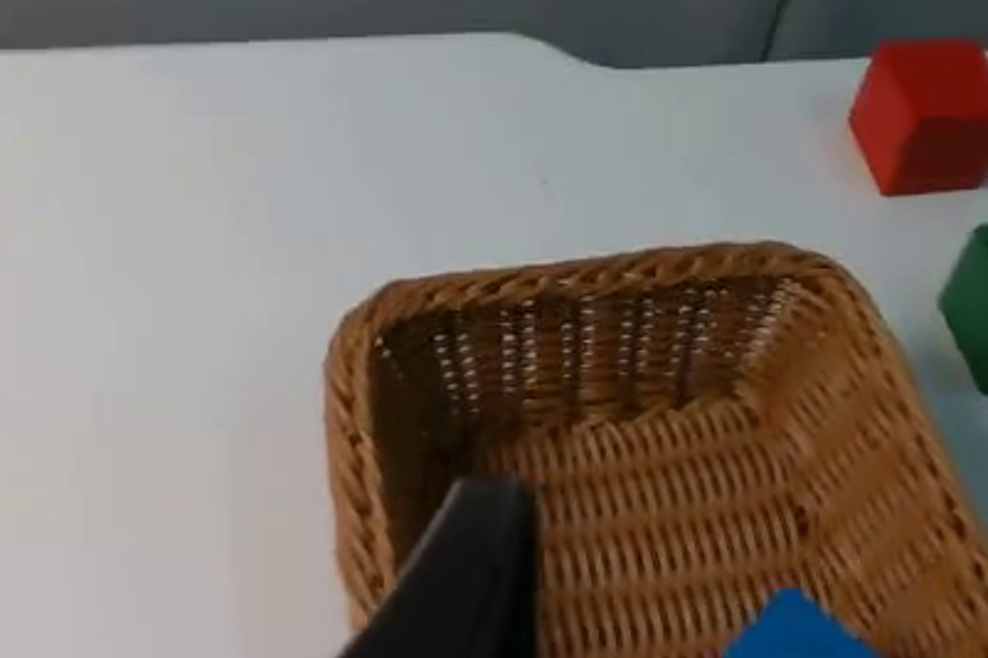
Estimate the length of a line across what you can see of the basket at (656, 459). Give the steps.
Physical size ≈ 20.4 cm
Edges: (328, 474), (954, 474)
Apparent size = 954 - 328 = 626 px
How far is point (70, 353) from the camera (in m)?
0.568
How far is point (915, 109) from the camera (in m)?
0.653
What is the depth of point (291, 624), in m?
0.507
